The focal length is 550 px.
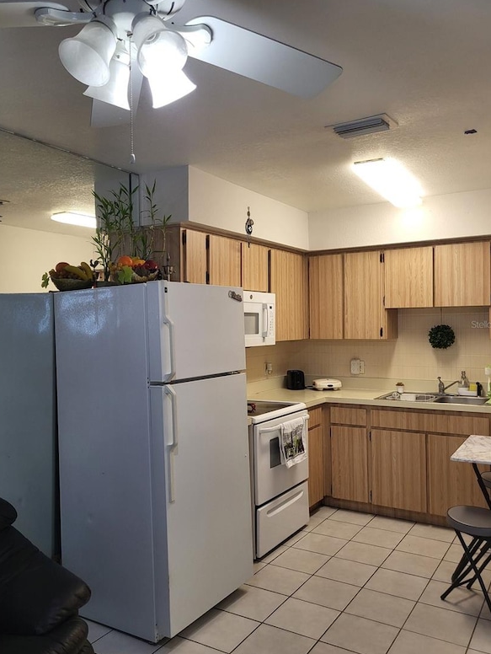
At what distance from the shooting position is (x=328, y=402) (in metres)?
4.50

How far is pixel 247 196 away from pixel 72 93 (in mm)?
1862

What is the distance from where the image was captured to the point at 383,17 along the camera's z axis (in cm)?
184

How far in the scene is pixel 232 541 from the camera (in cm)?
301

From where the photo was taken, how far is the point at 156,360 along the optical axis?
102 inches

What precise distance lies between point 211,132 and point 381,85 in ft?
3.06

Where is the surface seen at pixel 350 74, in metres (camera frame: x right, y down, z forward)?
(0.43, -1.04, 2.27)

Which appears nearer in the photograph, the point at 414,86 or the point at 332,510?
the point at 414,86

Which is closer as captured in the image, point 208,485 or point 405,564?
point 208,485

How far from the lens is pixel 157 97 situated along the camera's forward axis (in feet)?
5.58

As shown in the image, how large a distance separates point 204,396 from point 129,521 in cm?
70

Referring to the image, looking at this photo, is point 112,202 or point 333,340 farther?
point 333,340

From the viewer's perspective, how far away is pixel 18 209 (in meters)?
3.11

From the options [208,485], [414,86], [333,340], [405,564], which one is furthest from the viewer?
[333,340]

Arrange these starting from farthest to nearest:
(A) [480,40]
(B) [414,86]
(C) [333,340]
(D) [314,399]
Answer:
(C) [333,340]
(D) [314,399]
(B) [414,86]
(A) [480,40]

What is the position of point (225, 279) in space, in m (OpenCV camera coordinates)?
(-0.14, -0.34, 3.92)

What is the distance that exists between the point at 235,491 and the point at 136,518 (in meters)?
0.61

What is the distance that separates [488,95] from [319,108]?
2.46 ft

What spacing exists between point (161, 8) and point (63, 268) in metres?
1.68

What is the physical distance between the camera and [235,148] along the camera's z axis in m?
3.16

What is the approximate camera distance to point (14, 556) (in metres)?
2.20

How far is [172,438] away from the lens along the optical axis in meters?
2.59

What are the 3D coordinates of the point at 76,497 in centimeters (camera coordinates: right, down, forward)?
(-89, 89, 290)
